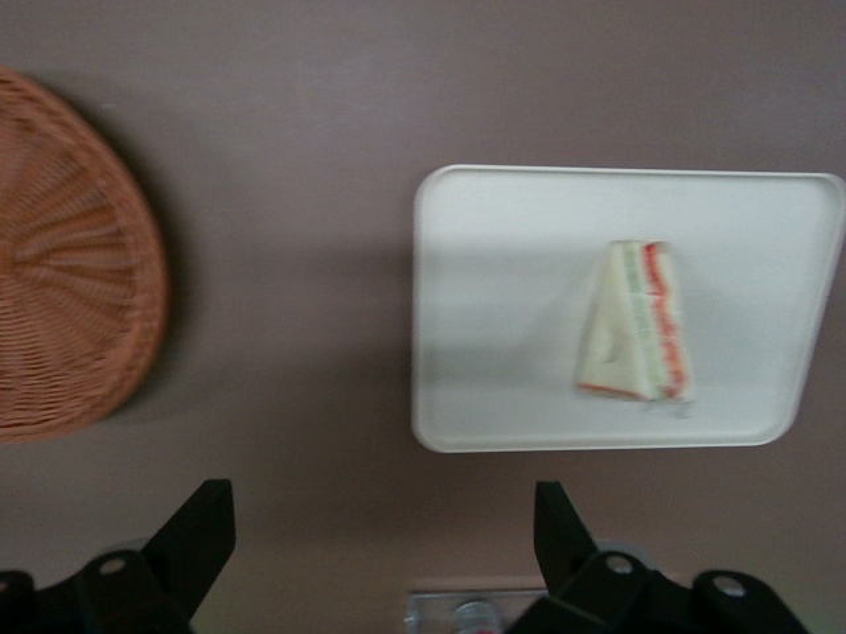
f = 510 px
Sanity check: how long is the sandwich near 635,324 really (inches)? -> 5.4in.
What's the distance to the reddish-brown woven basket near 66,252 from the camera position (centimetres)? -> 41.1cm.
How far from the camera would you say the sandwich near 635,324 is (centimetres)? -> 44.2cm.
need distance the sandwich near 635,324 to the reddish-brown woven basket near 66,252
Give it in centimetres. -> 47.5cm.
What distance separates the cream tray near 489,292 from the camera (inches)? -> 18.0in.
